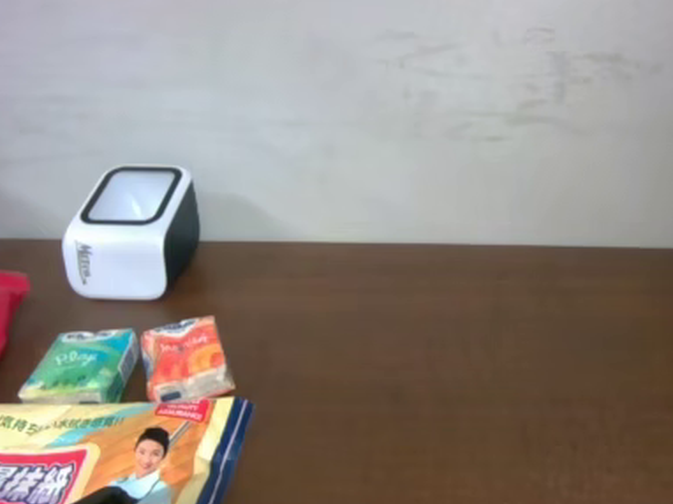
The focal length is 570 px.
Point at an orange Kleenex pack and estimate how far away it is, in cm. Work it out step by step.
Position in the image: (185, 356)
Opposite edges: (147, 366), (222, 354)
Size in the image = sqrt((222 - 147)**2 + (366 - 354)**2) = 76 px
Physical size ~ 4.8 cm
Depth = focal length * physical size / size in the image = 570 * 4.8 / 76 = 36.0 cm
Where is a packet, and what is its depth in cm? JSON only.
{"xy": [80, 376], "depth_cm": 36.5}
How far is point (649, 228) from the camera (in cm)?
63.0
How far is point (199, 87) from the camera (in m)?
0.558
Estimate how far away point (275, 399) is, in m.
0.394
